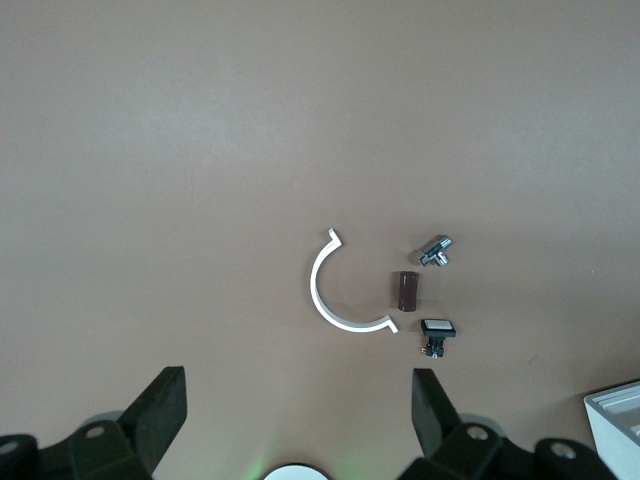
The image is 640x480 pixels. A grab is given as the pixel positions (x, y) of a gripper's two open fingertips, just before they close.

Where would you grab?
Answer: [[426, 239], [445, 267]]

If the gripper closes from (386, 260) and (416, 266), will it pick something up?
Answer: No

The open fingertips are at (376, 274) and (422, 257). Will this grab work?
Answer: No

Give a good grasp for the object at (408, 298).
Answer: [[392, 288], [420, 290]]

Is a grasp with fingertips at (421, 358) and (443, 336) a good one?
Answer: No

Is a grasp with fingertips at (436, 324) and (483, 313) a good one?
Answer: No

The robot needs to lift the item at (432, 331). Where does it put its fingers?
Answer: [[415, 335], [459, 329]]

